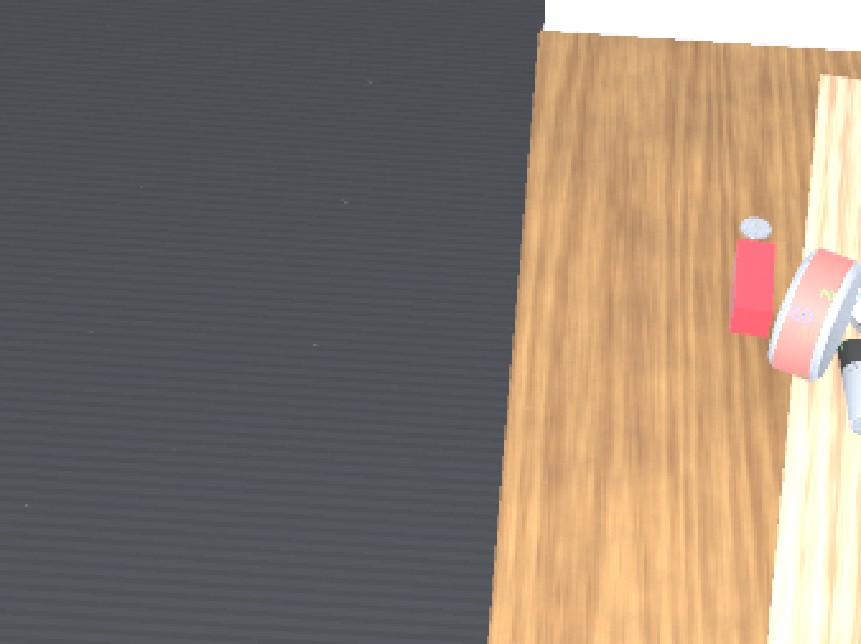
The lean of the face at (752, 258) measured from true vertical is 90°.
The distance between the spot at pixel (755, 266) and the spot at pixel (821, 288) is 0.11m.
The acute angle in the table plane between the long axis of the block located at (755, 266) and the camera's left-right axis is 79°.
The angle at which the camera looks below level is 45°.
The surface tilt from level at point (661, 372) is 0°.
